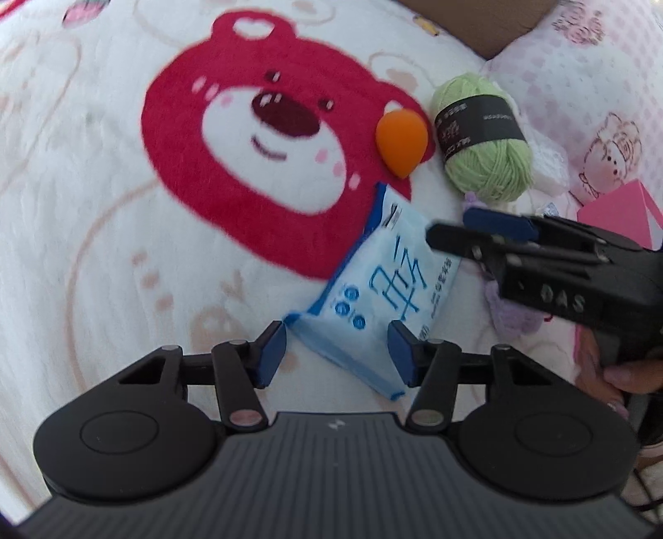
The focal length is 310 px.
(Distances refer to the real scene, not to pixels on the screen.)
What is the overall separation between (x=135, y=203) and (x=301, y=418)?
17.1 cm

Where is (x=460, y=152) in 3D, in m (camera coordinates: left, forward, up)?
(-0.103, 0.228, 0.087)

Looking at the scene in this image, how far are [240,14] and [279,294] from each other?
290mm

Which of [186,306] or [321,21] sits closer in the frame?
[186,306]

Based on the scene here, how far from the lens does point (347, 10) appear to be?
28.6cm

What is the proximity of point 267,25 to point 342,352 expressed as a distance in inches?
12.11

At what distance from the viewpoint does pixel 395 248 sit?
19.3 centimetres

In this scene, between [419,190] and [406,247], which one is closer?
[406,247]

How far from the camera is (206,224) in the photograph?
0.179m

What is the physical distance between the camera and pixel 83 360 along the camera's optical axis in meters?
0.123

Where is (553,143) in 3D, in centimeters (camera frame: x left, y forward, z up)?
(-27.4, 29.6, 14.5)

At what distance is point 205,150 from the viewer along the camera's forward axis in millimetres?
192

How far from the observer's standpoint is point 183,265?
166 mm

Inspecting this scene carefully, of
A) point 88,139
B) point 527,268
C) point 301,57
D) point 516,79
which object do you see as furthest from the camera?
point 516,79

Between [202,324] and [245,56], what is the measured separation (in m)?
0.227

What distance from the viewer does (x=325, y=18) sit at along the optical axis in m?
0.271

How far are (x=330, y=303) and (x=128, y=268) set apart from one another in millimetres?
120

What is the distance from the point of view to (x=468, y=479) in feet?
0.144

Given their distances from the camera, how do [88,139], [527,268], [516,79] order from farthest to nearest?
[516,79] → [88,139] → [527,268]

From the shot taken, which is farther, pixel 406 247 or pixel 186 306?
pixel 406 247

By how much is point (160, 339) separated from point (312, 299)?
0.094m

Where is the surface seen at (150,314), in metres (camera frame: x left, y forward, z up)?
(0.103, 0.150, -0.031)

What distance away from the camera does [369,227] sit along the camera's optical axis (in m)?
0.208
